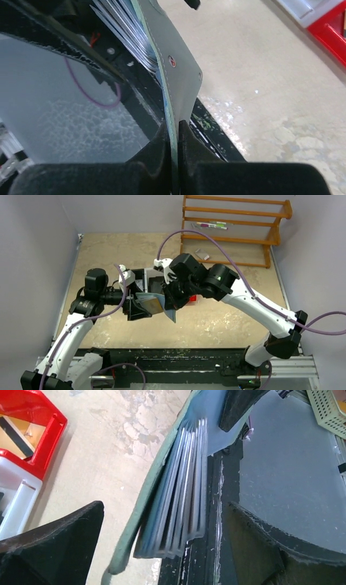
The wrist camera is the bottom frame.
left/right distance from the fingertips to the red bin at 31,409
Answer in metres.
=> Left by 0.226 m
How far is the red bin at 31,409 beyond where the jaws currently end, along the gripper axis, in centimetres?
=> About 23.1 cm
